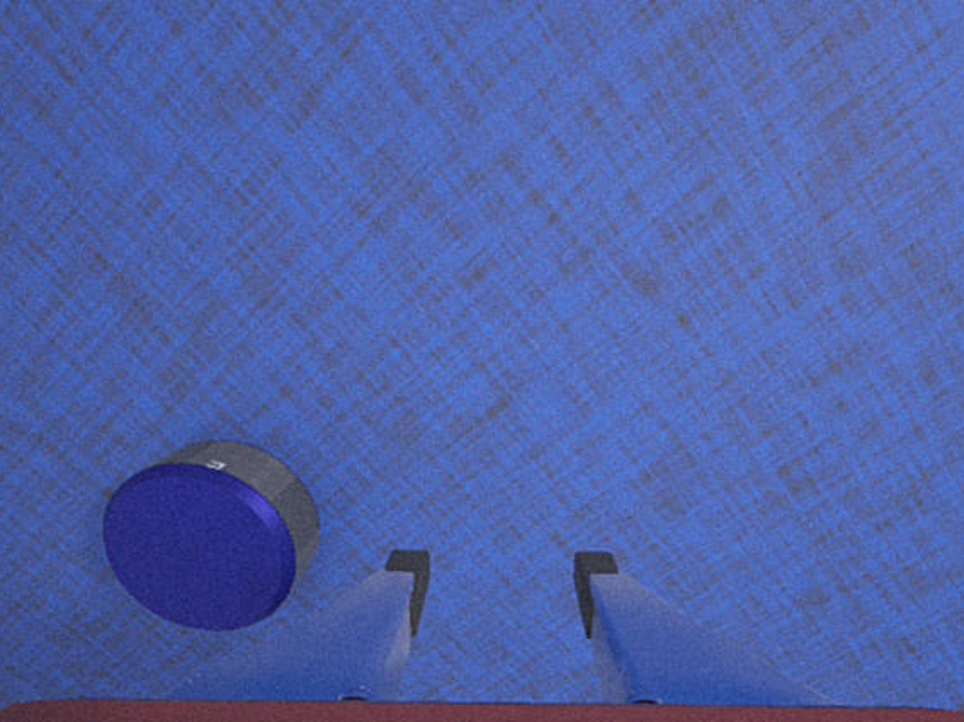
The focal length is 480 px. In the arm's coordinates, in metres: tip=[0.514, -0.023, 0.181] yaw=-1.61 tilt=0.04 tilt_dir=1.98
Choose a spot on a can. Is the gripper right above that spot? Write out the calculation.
Can: at (211, 535)
Spot straight below the gripper: (512, 419)
Error right in the picture ≈ -0.126 m
Error up in the picture ≈ -0.043 m
Picture right, in the arm's axes = (cos(yaw), sin(yaw)) = (cos(-1.61), sin(-1.61)) = (-0.039, -0.999)
Picture up, in the arm's axes = (-sin(yaw), cos(yaw)) = (0.999, -0.039)
Move = error right × picture right + error up × picture up = -0.126 × (-0.039, -0.999) + (-0.043) × (0.999, -0.039) = (-0.038, 0.128) m
Goal = tip + move = (0.514, -0.023) + (-0.038, 0.128) = (0.476, 0.105) m
Distance to move = √((-0.038)² + 0.128²) = 0.134 m
Lined up (within 0.02 m)? 0.134 ≥ 0.02, so no
